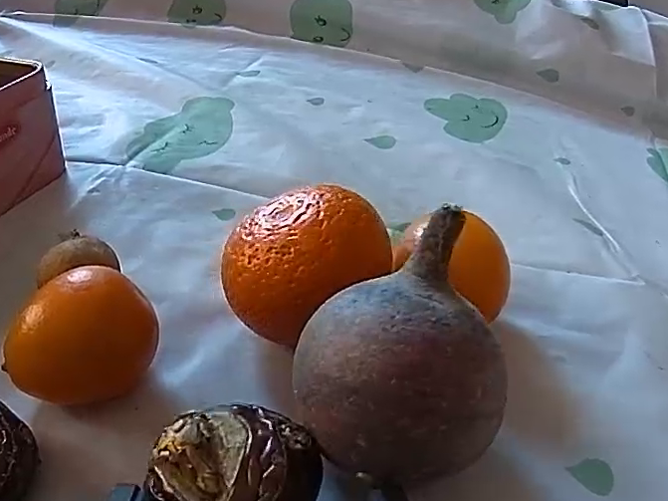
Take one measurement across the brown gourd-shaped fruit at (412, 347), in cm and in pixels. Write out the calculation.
Actual size ≈ 4.1 cm
Edges: (293, 369), (495, 333)
Size in the image = √((495 − 293)² + (369 − 333)²) = 205 px
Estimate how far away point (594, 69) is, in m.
0.302
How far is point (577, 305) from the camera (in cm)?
18.1
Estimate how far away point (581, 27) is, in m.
0.305
